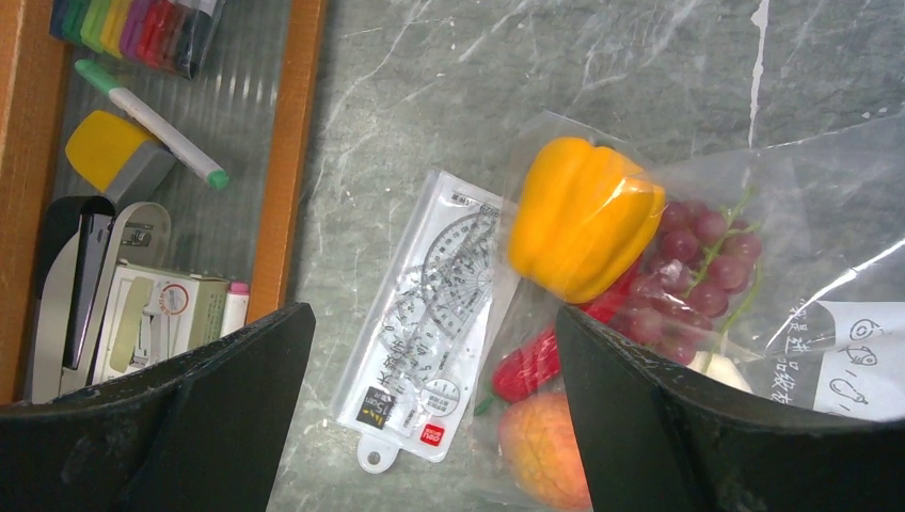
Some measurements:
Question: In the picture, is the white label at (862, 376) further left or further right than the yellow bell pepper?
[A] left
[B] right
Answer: B

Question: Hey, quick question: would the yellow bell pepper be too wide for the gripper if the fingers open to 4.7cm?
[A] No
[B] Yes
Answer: B

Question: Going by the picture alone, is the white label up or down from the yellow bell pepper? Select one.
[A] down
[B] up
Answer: A

